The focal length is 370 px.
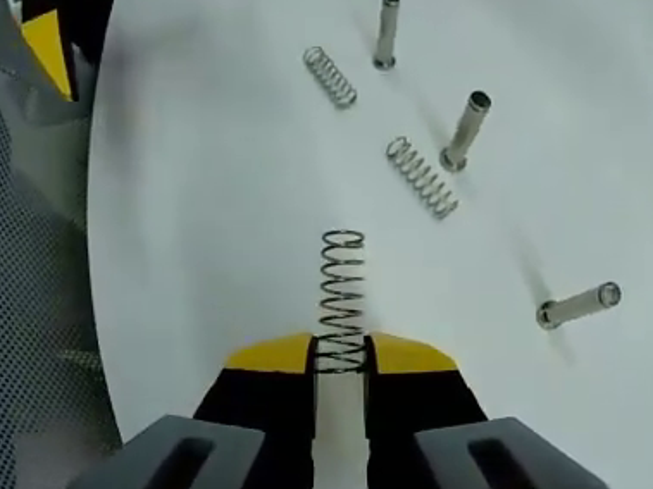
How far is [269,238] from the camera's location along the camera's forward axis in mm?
198

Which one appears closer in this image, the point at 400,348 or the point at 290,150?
the point at 400,348

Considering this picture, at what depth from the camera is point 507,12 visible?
26.0 centimetres

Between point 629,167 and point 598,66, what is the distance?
0.113 metres

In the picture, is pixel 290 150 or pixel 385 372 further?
pixel 290 150

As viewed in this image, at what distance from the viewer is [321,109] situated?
22.5 centimetres

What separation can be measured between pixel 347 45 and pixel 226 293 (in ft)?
0.646

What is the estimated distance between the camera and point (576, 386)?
0.162 meters

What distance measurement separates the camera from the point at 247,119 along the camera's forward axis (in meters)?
0.224

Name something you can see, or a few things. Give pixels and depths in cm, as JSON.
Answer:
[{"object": "spring", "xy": [340, 281], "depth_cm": 18.7}]

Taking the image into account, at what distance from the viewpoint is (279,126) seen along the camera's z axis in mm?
221

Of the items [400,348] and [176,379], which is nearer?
[400,348]

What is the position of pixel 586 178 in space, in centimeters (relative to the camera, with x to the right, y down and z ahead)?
(18.0, -3.7, 20.3)

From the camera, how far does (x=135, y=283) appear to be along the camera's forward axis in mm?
191

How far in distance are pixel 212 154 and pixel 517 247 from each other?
193 mm

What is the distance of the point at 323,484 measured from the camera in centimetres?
15.5

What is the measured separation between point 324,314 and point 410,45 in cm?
20.6

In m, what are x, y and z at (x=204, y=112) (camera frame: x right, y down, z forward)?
(-0.085, -0.088, 0.228)
